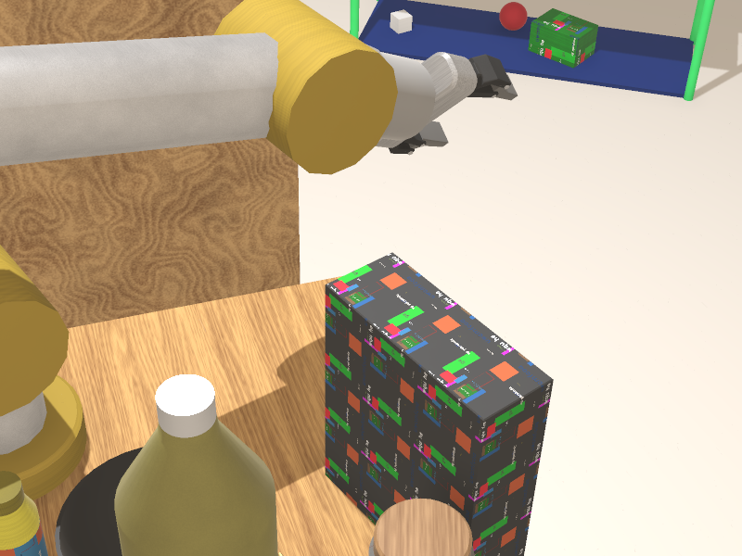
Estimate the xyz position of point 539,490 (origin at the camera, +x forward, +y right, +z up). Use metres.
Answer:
(1.839, 0.254, -0.321)

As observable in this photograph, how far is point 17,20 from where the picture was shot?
1.234 metres

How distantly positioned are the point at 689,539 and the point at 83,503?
1122 millimetres

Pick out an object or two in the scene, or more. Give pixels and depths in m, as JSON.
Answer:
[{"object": "box", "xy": [429, 405], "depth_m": 0.808}]

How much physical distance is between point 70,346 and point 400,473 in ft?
1.221

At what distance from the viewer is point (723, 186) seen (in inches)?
97.04

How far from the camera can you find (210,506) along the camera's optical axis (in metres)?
0.634

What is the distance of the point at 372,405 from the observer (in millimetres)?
874

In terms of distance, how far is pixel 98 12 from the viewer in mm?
1257

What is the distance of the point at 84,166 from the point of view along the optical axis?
1365 millimetres

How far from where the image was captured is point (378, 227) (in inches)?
91.82

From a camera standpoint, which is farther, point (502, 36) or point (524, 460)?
point (502, 36)

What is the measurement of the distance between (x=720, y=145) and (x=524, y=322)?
2.436 feet

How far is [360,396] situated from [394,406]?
0.142 feet

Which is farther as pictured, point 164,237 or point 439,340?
point 164,237

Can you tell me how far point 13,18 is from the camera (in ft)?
4.040

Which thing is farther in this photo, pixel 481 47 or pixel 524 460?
pixel 481 47

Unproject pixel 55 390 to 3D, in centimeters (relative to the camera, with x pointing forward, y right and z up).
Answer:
(100.6, -26.1, -9.3)
